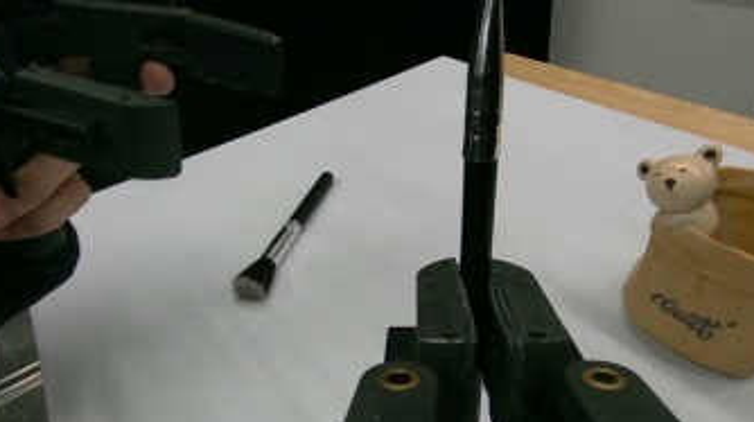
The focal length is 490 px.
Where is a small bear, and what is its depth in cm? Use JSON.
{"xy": [680, 177], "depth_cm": 20.4}
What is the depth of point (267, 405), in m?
0.265
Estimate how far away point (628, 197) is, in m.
0.362
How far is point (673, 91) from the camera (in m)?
1.431
